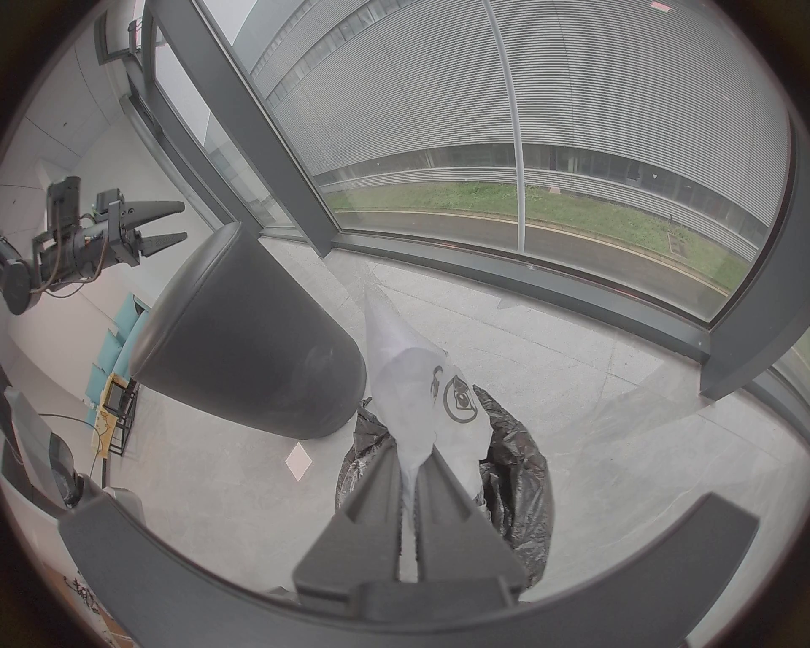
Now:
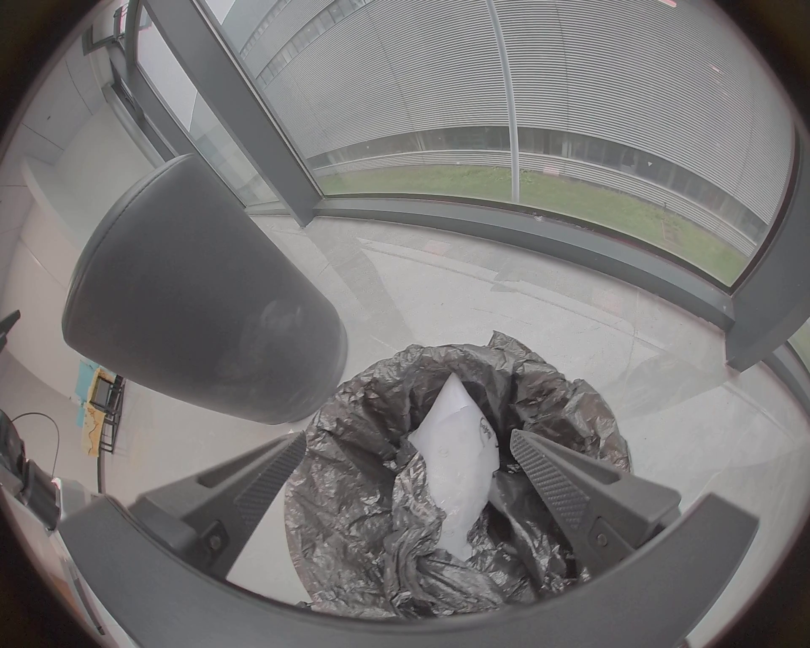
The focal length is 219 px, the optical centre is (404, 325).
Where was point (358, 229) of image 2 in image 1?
[373, 266]
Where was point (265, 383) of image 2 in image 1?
[305, 409]
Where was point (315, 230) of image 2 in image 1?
[334, 262]
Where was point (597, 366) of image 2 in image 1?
[571, 398]
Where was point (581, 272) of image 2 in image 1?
[565, 315]
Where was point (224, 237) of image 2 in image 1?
[276, 302]
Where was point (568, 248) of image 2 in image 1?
[554, 295]
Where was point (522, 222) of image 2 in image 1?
[516, 270]
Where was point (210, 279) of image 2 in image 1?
[269, 336]
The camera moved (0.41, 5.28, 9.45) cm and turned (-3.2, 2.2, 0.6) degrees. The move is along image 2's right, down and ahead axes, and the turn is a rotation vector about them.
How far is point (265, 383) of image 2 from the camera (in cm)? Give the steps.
In image 1: (305, 409)
Lens distortion: too large to triangulate
Depth ≈ 28.5 cm
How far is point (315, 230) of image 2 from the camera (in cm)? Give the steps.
In image 1: (334, 262)
Lens distortion: too large to triangulate
Depth ≈ 79.6 cm
